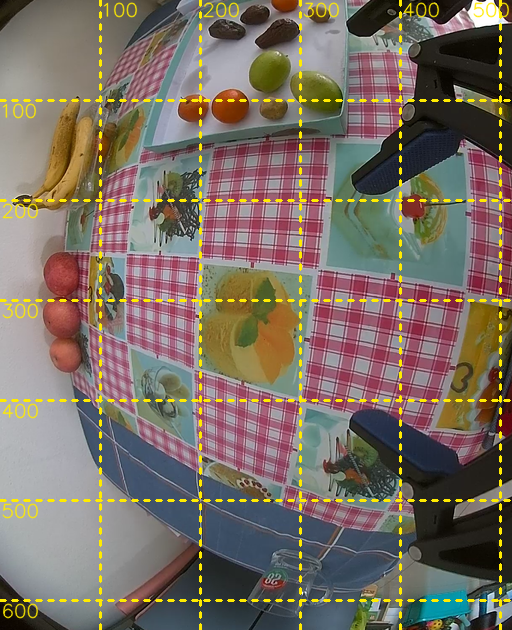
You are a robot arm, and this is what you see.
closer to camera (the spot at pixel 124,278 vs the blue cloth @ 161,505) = The spot at pixel 124,278
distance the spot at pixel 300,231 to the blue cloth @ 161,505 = 56.4 cm
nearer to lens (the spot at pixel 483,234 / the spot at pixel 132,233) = The spot at pixel 483,234
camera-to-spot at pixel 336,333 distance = 20.8 cm
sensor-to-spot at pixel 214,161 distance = 23.6 cm
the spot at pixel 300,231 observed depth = 21.0 cm
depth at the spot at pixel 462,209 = 14.1 cm
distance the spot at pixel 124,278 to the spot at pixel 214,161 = 19.2 cm
